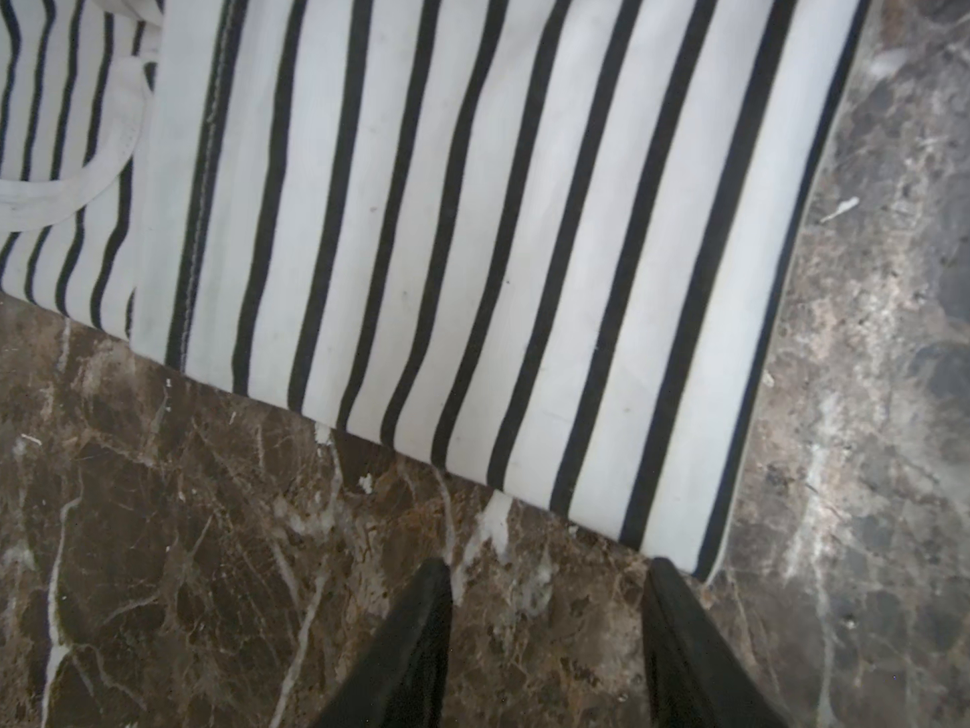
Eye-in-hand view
Along the line the hand is pointing, how far ahead of the fingertips does the striped cloth located at 442,216 lie?
1: 14.9cm 2: 3.9cm 3: 7.6cm
3: 7.6cm

In the gripper's frame of reference, is the striped cloth located at 442,216 up or down from the jaws' axis, and how much?
1: up 5.3cm 2: down 5.3cm
1: up 5.3cm

Looking at the image, how far left or right of the fingertips is the striped cloth located at 442,216?
1: left 3.2cm 2: right 3.2cm
1: left 3.2cm

